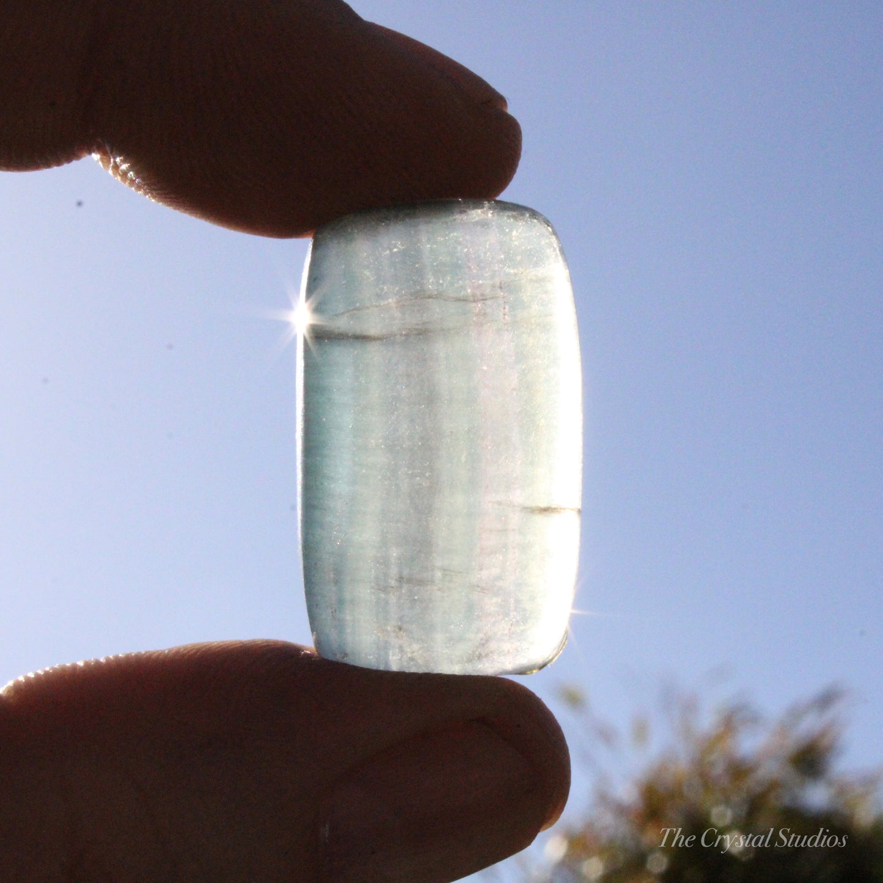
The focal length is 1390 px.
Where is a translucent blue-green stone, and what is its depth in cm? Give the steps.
Location: (440, 437)
Edges: (436, 204), (443, 670)
Apparent size = √((443 - 436)² + (670 - 204)²) = 466 px
Actual size ≈ 3.3 cm
Distance = focal length · actual size / apparent size = 1390 · 3.3 / 466 = 9.8 cm
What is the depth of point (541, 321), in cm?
10.1
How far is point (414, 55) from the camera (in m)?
0.10
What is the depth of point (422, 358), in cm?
9.8
